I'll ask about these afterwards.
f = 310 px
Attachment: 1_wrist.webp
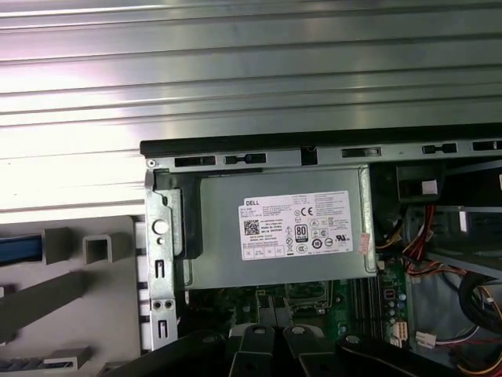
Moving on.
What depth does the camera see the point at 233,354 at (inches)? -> 4.1 inches or so.
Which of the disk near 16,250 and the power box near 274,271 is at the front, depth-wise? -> That would be the power box.
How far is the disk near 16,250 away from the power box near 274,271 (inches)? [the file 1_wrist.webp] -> Approximately 9.9 inches.
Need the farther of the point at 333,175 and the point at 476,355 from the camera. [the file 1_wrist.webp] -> The point at 476,355 is further away.
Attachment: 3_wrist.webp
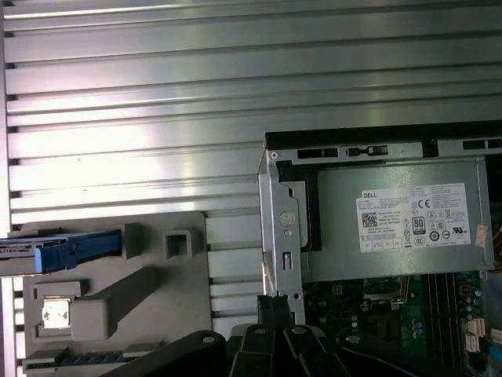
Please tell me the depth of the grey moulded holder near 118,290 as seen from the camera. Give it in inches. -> The camera is 10.3 inches from the grey moulded holder near 118,290.
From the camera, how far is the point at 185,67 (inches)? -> I'd estimate 14.9 inches.
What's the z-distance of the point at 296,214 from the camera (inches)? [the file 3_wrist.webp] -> It's roughly 7.8 inches from the lens.
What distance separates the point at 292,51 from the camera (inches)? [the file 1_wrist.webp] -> 15.1 inches or so.
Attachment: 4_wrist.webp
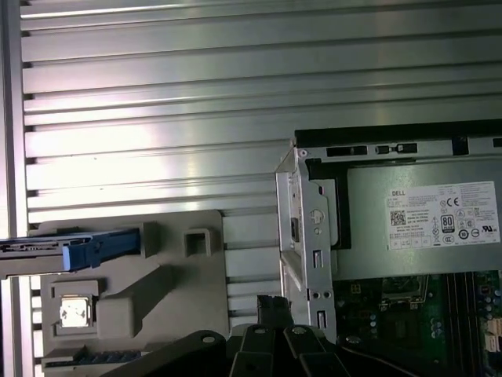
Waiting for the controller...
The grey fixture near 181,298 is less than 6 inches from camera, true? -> nope
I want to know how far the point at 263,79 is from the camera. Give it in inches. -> Roughly 14.8 inches.
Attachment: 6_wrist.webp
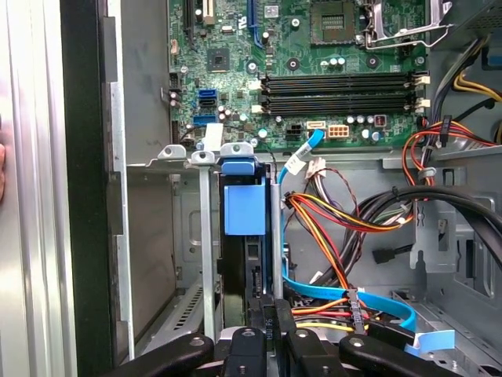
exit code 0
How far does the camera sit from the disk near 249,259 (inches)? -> 6.7 inches.
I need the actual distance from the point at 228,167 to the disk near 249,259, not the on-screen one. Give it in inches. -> approx 2.0 inches
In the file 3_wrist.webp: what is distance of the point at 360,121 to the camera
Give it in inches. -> About 14.8 inches from the camera.
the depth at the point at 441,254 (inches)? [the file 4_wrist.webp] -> It's roughly 8.3 inches from the lens.
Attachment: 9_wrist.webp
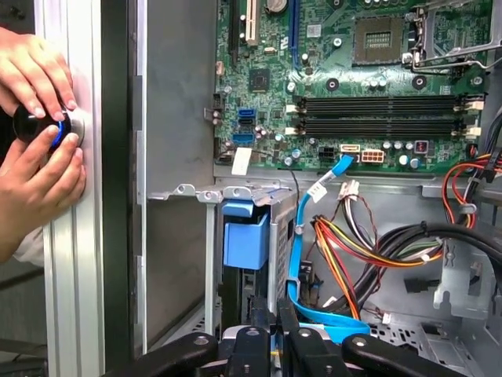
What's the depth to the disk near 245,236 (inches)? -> It's roughly 7.2 inches from the lens.
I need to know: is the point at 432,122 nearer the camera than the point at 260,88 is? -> yep
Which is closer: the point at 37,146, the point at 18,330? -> That's the point at 37,146.
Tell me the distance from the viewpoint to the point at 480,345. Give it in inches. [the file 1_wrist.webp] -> Close to 14.5 inches.
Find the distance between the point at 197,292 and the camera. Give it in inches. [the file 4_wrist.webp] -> Around 14.3 inches.
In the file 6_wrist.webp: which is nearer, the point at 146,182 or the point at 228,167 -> The point at 228,167 is closer to the camera.
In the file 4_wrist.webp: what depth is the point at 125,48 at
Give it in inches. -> The depth is 14.9 inches.
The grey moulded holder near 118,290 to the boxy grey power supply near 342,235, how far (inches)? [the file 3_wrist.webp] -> Roughly 7.4 inches.
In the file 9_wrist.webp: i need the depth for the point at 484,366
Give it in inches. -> That's 9.3 inches.
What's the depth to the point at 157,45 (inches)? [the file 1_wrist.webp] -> The depth is 14.9 inches.
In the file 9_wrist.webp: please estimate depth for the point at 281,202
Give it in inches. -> The camera is 8.4 inches from the point at 281,202.
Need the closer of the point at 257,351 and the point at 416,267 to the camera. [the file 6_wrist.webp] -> The point at 257,351 is nearer the lens.
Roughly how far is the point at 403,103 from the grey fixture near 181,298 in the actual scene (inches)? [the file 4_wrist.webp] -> Somewhere around 14.0 inches.
